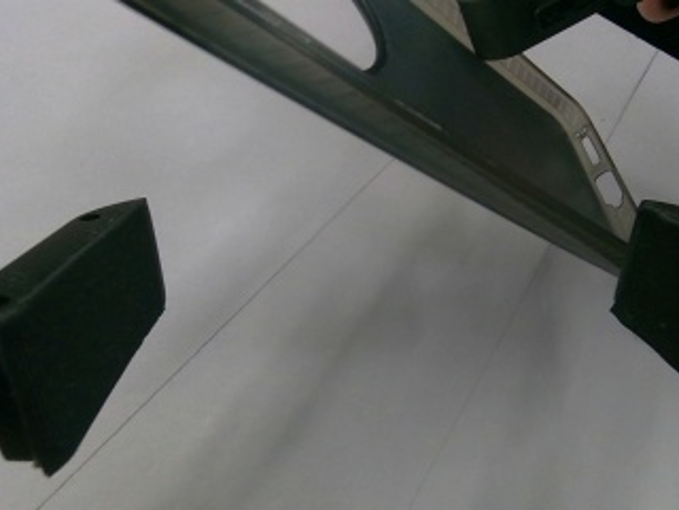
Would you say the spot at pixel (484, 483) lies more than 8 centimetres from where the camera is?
yes
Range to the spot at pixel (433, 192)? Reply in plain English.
23.6 centimetres from the camera.
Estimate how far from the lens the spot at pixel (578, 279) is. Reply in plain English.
Approximately 22.9 centimetres.
